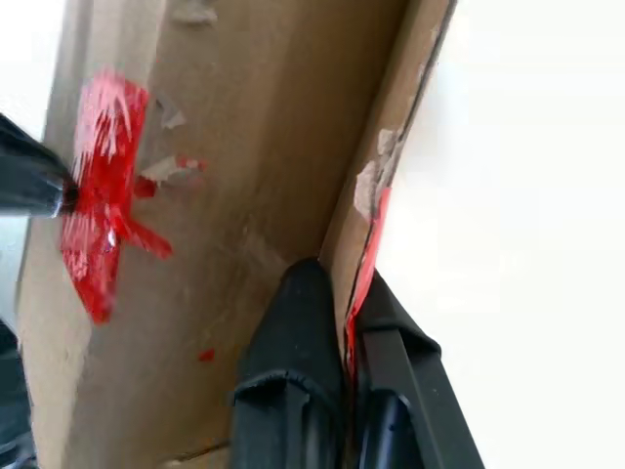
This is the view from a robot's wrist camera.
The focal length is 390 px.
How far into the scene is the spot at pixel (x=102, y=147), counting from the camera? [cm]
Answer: 7.8 centimeters
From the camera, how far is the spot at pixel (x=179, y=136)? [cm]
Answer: 7.1 centimeters
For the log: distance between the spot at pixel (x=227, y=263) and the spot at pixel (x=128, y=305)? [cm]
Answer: 2.2 centimeters
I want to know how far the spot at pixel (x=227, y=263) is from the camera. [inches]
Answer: 3.4 inches
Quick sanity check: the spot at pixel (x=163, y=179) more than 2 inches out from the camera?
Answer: Yes
